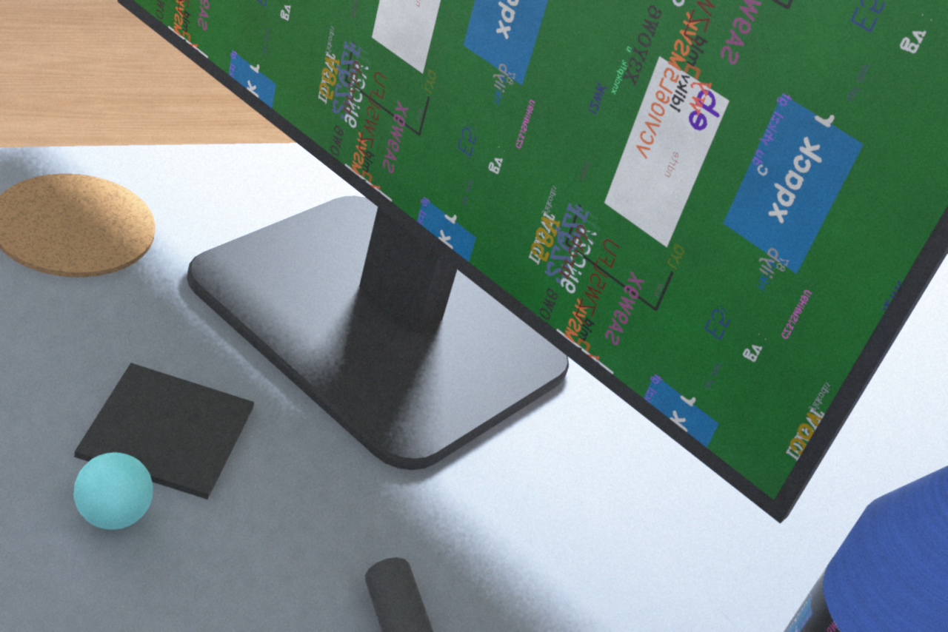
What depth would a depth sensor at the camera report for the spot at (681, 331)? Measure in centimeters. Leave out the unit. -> 67.3
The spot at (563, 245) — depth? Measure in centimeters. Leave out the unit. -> 70.7
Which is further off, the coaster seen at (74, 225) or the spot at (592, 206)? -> coaster seen at (74, 225)
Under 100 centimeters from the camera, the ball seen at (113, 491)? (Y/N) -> Y
